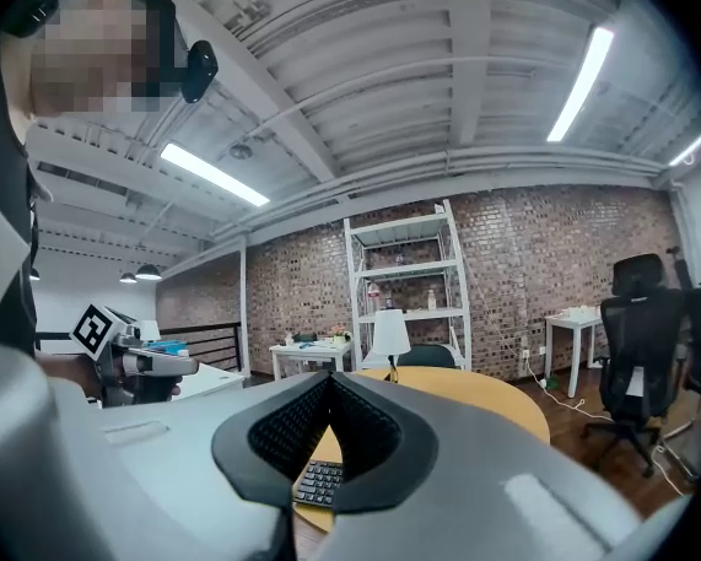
**Question:** What depth does the camera see the point at (x=453, y=338) at?
[1] 3.3 ft
[2] 6.1 ft
[3] 1.7 ft
**Answer:** [2] 6.1 ft

**Question:** is the point at (x=323, y=244) further away than 20 ft from cam
[1] No
[2] Yes
**Answer:** [1] No

**Question:** How far off is the point at (x=451, y=230) from whoever took this picture?
[1] 5.0 ft
[2] 7.6 ft
**Answer:** [1] 5.0 ft

**Question:** So how far away from us is the point at (x=305, y=160) in this picture?
[1] 3.6 ft
[2] 2.3 ft
[3] 1.5 ft
[4] 5.5 ft
**Answer:** [4] 5.5 ft

**Question:** Which is at less depth: the point at (x=474, y=192) or the point at (x=225, y=388)?
[1] the point at (x=474, y=192)
[2] the point at (x=225, y=388)
**Answer:** [2] the point at (x=225, y=388)

